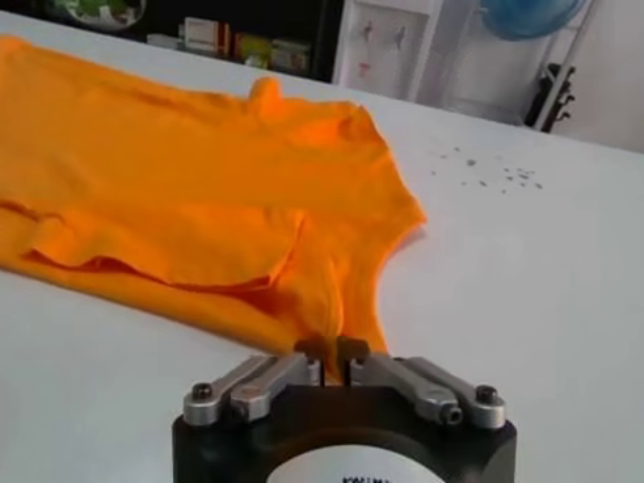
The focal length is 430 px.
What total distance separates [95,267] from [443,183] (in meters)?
0.310

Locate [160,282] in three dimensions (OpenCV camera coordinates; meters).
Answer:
(-0.099, 0.025, 0.259)

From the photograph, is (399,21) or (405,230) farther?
(399,21)

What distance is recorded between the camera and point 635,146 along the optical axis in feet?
5.848

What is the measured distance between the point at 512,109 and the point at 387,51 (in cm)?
66.3

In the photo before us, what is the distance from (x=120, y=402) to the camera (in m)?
0.195

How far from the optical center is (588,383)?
0.816 ft

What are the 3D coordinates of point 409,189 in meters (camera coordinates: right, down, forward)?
(0.080, -0.047, 0.397)

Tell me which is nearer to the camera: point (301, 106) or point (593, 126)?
point (301, 106)

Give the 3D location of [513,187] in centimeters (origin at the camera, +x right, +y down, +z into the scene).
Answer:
(19.1, -5.4, 43.4)

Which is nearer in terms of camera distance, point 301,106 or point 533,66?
point 301,106

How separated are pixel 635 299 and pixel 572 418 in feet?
0.462

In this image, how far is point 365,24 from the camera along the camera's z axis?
1.380m

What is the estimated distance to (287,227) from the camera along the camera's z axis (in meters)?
0.308

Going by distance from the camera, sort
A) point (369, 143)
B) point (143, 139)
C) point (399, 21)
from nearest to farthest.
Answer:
point (143, 139), point (369, 143), point (399, 21)

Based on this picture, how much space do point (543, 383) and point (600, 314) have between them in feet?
0.302

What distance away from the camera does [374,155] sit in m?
0.419

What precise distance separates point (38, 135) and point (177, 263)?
0.711ft

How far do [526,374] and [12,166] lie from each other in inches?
15.55

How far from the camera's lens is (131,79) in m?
0.484

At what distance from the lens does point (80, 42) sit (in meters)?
0.588

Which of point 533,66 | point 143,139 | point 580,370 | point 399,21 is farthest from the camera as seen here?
point 533,66

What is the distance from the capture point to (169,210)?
1.013ft
